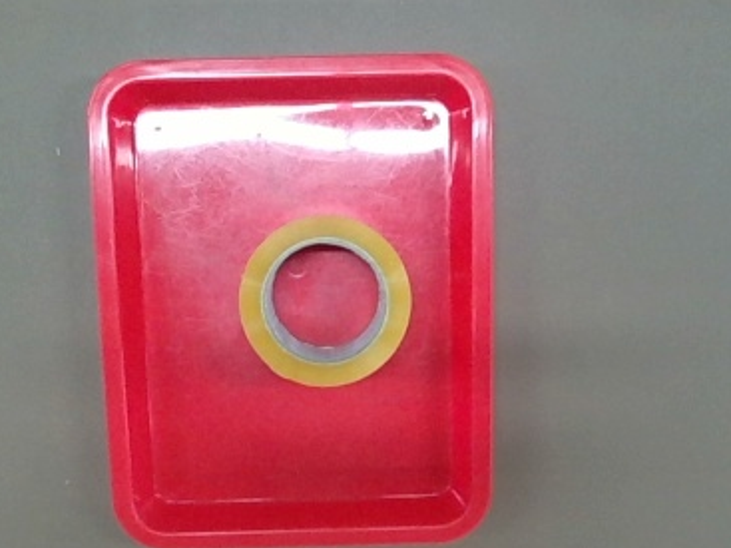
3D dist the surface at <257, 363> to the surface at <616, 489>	28.1 cm.
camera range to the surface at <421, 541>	53.7 cm.
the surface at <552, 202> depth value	55.0 cm.
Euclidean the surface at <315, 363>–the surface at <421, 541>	15.3 cm.
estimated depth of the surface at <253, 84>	51.9 cm.
